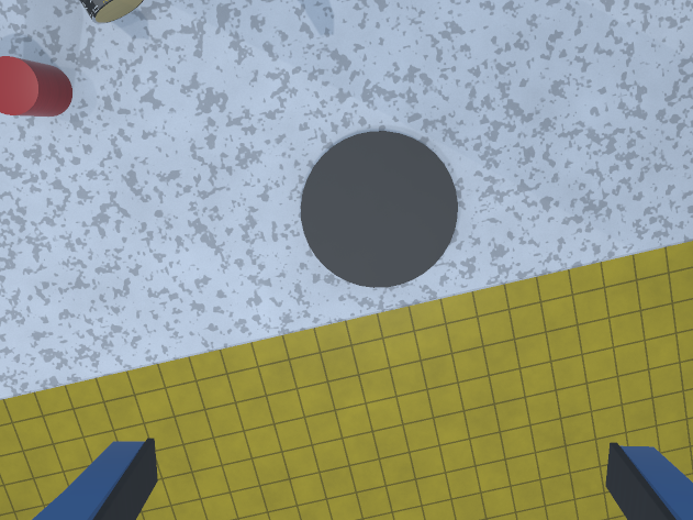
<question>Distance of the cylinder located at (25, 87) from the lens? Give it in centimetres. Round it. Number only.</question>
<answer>32</answer>
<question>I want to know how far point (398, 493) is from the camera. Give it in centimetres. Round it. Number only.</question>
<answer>116</answer>
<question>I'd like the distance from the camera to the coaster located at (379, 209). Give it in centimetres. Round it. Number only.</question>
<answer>38</answer>
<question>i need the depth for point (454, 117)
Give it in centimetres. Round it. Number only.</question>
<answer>37</answer>
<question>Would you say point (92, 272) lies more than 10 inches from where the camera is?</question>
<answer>yes</answer>
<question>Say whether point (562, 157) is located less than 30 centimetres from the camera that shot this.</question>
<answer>no</answer>
